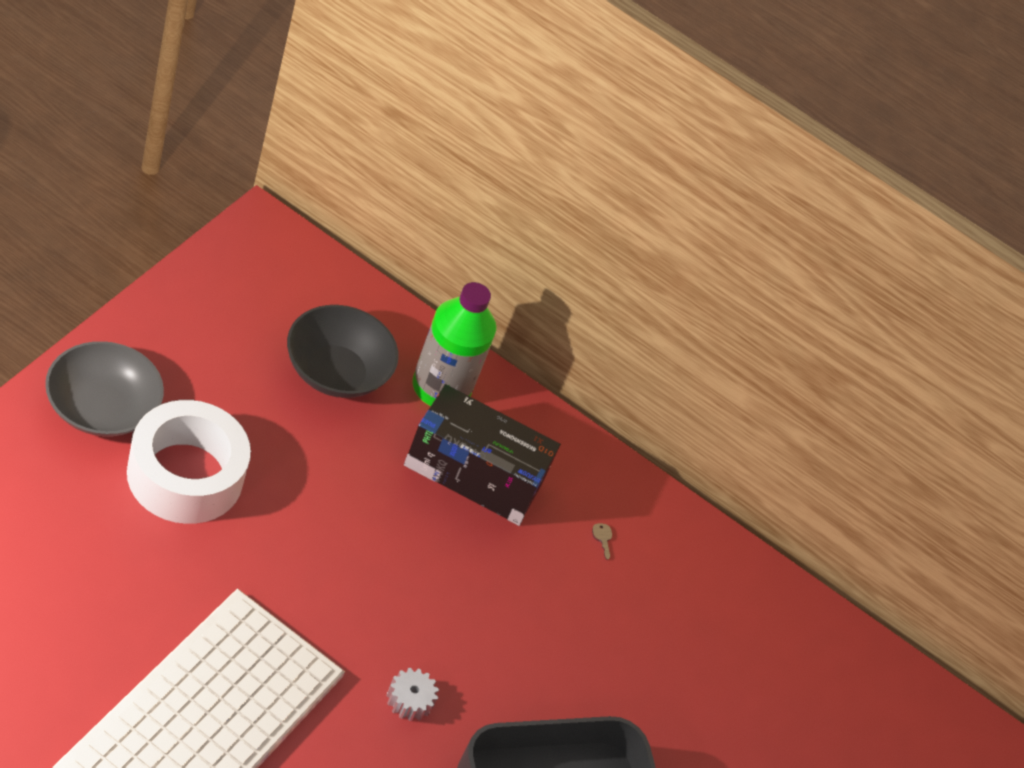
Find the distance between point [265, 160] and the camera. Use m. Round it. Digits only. 2.2
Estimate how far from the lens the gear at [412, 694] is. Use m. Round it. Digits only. 1.8
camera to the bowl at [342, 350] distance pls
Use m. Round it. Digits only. 2.1
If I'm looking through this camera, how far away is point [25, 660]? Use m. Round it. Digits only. 1.8
